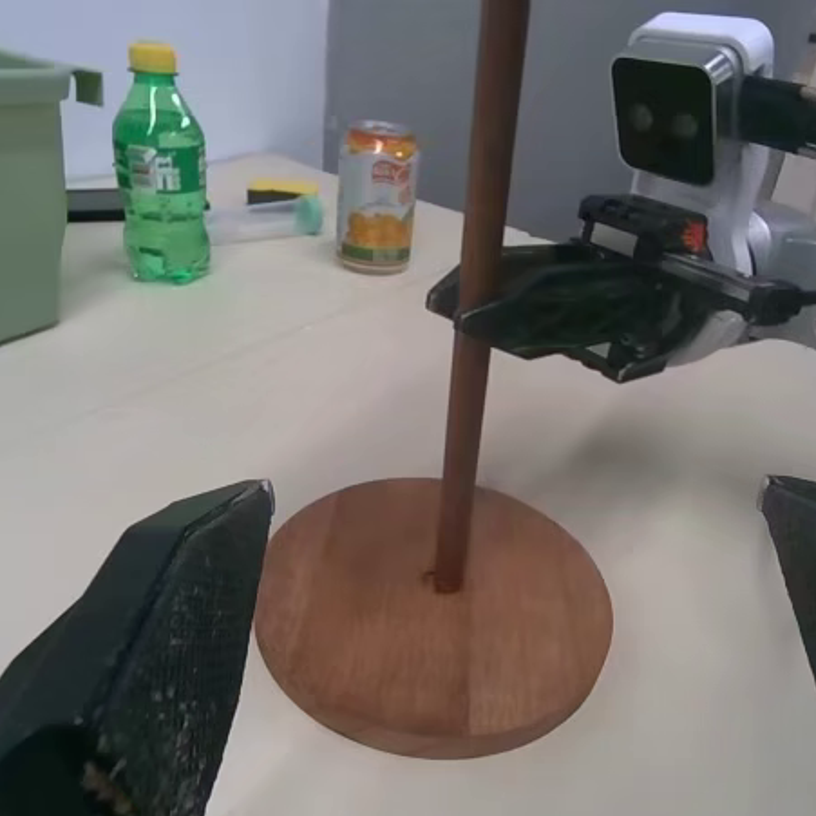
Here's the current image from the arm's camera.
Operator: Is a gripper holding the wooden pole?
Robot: Yes, a black one is.
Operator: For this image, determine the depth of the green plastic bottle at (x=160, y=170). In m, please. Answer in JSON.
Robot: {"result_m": 0.474}
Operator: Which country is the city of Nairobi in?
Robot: Kenya
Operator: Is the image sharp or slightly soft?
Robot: The image is slightly soft, especially in the background.
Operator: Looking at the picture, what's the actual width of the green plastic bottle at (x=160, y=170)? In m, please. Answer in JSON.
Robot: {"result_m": 0.058}
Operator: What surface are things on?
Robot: They are on a pale, off-white tabletop.
